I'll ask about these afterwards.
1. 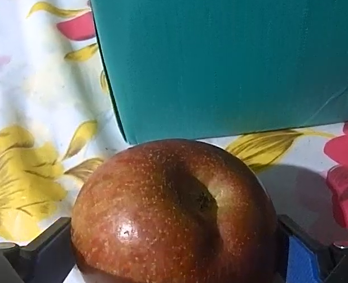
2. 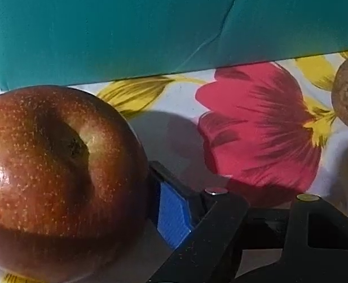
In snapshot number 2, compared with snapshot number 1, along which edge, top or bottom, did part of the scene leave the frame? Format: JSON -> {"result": "top"}
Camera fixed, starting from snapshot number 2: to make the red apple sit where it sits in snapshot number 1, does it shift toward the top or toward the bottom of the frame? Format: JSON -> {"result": "toward the bottom"}
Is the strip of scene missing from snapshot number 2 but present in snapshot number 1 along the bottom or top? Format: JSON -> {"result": "top"}
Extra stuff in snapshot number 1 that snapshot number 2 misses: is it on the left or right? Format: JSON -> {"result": "left"}
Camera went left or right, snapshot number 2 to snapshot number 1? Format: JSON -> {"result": "left"}
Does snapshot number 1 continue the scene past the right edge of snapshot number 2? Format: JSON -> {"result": "no"}
